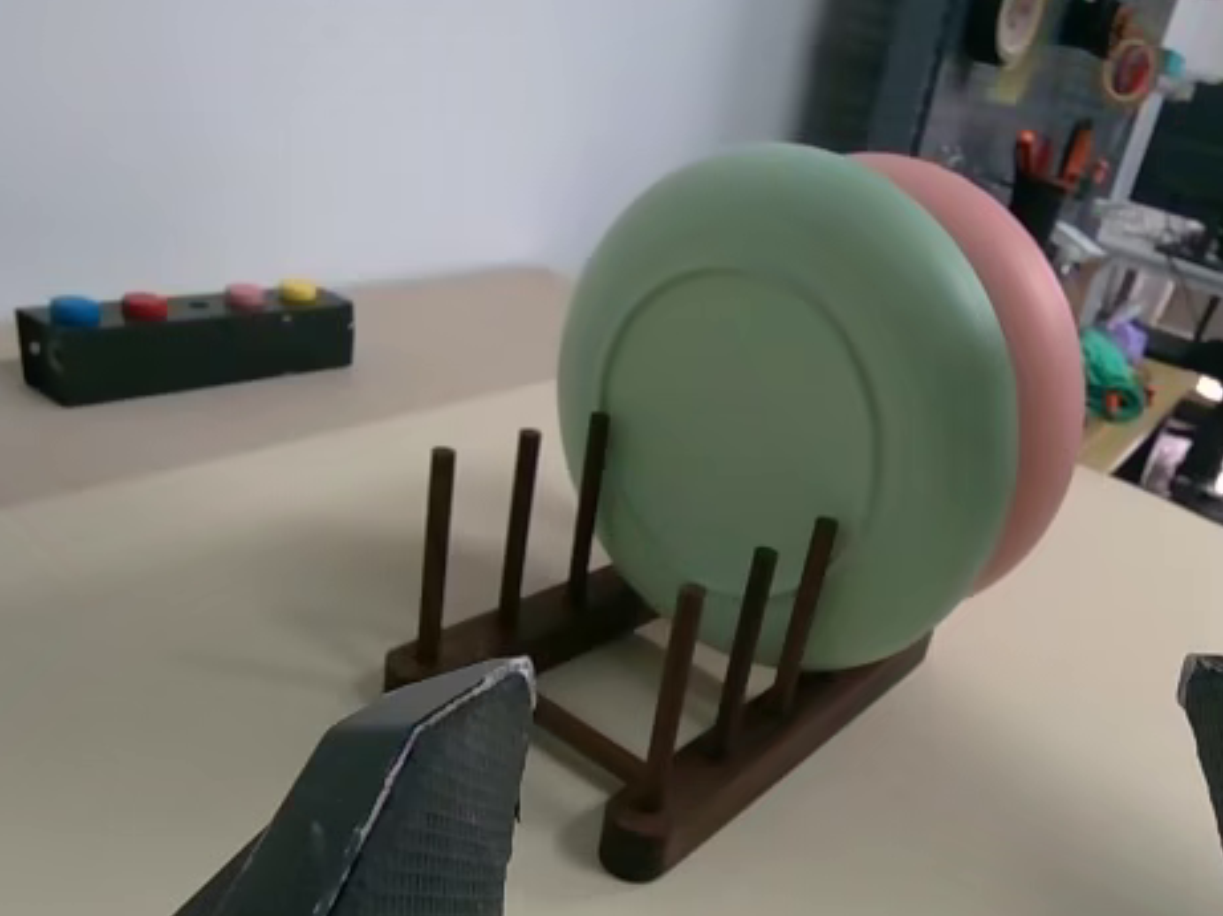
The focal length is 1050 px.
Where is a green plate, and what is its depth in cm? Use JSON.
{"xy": [789, 346], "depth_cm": 34.2}
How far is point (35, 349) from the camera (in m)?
0.51
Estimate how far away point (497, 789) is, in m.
0.09
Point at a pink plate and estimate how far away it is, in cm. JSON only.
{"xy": [1017, 277], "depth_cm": 37.5}
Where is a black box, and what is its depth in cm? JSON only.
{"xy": [287, 333], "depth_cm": 59.5}
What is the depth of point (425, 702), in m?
0.08
